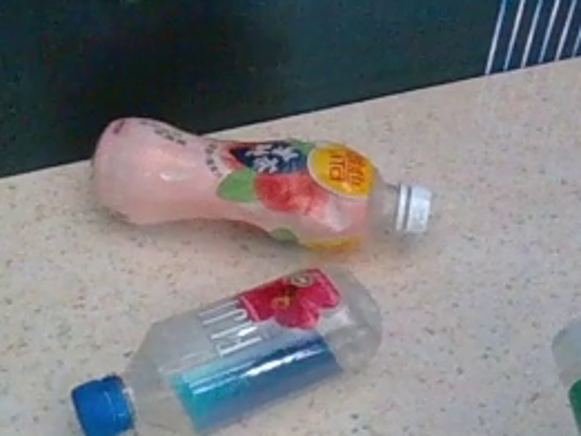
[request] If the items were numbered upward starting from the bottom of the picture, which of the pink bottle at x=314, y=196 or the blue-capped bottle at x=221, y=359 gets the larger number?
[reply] the pink bottle
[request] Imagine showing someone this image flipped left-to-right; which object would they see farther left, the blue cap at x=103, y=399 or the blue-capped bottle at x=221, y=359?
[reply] the blue-capped bottle
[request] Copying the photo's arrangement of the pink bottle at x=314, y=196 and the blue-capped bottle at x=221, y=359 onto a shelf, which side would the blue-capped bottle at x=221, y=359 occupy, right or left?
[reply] left
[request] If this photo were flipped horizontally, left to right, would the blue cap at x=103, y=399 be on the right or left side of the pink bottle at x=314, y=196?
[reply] right
